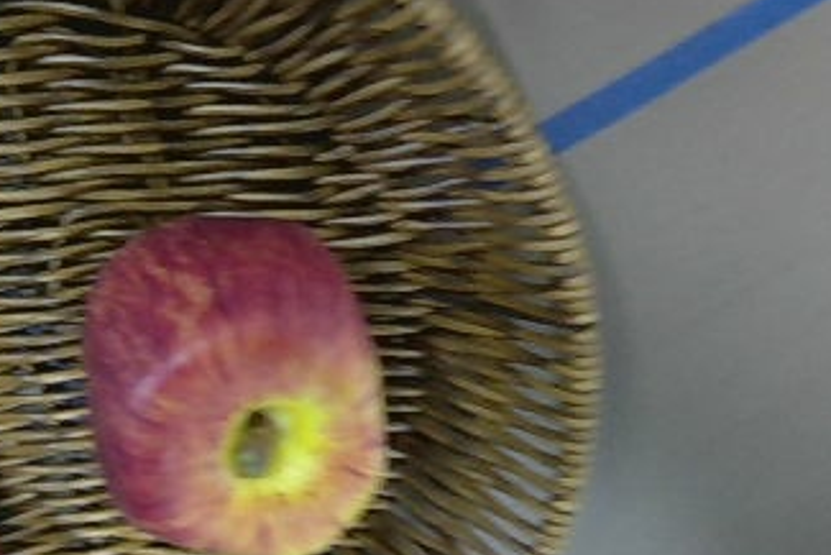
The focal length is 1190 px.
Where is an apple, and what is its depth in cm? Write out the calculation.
Location: (231, 351)
Endpoints: (90, 388), (382, 388)
Size in pixels = 382 − 90 = 292 px
Real size ≈ 5.7 cm
Distance from the camera = focal length × real size / size in pixels = 1190 × 5.7 / 292 = 23.2 cm
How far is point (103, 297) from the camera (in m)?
0.24
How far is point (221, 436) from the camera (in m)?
0.23
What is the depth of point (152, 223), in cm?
28.3
